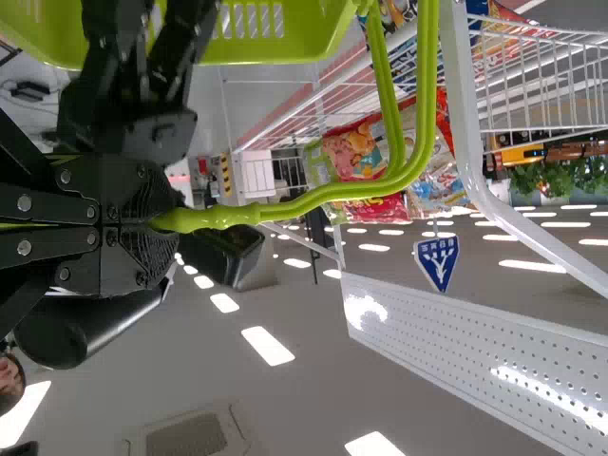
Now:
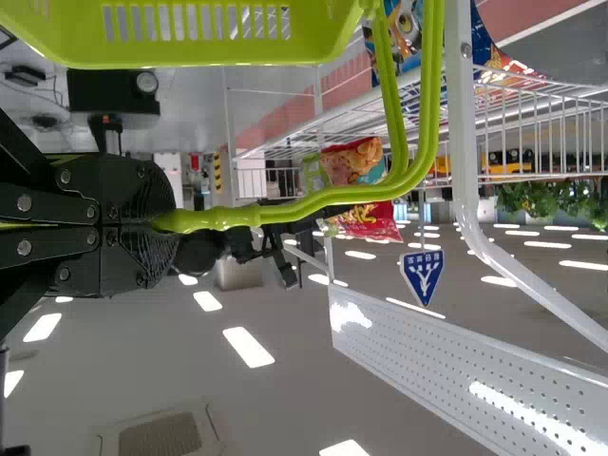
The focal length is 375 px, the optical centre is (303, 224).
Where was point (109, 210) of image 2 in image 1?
on the gripper
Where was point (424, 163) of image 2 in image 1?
moved
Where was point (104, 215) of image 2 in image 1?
on the gripper
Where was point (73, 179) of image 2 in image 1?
on the gripper
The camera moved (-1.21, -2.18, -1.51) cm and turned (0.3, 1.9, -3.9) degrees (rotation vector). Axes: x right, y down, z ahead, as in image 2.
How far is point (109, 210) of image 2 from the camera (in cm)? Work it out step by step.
Match in image 1: it moves with the camera, so can't triangulate
Depth by eye ≈ 16.1 cm
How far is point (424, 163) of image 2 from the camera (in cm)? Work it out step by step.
Match in image 1: it moved, so can't triangulate
Depth by eye ≈ 19.9 cm
